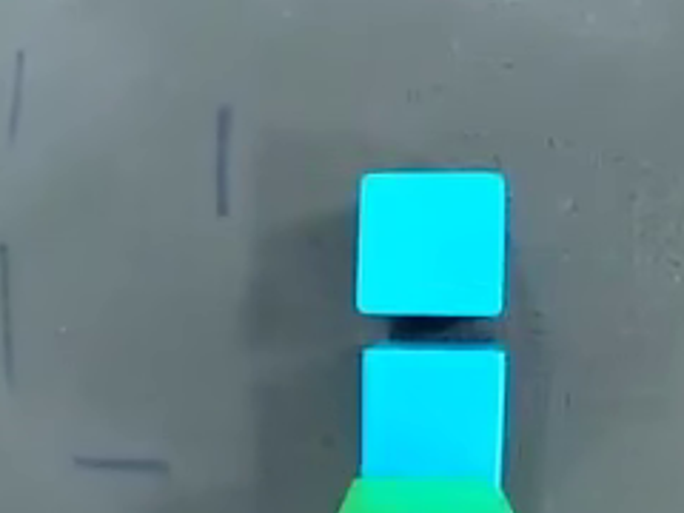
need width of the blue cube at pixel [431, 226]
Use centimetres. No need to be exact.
3 cm.
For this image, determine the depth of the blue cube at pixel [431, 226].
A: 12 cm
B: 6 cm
A: 12 cm
